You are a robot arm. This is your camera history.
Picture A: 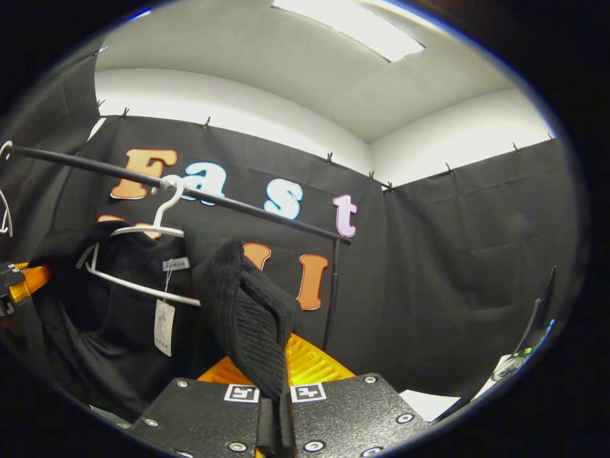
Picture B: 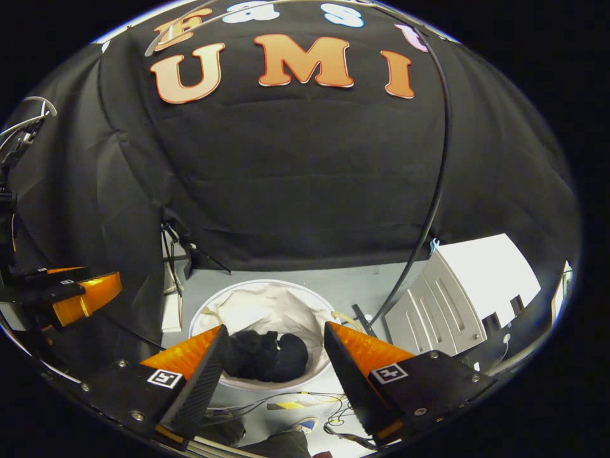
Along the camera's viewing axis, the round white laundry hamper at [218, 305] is 53 centimeters out.
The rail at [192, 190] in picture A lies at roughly 29 centimeters from the camera.
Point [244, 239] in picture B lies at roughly 106 centimeters from the camera.
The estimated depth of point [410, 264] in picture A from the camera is 122 centimeters.
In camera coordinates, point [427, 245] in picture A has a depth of 117 centimeters.
